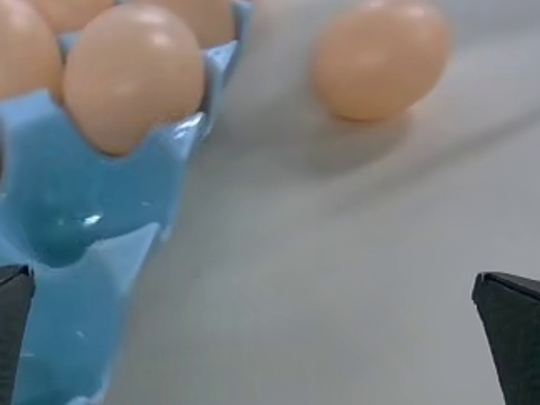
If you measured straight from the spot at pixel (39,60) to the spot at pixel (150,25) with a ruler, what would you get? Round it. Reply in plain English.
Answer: Best guess: 4 cm.
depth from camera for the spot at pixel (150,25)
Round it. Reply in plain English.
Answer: I'd say 20 cm.
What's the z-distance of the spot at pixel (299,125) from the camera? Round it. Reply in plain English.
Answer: I'd say 24 cm.
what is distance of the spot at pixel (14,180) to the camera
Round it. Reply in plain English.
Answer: Looks like 18 cm.
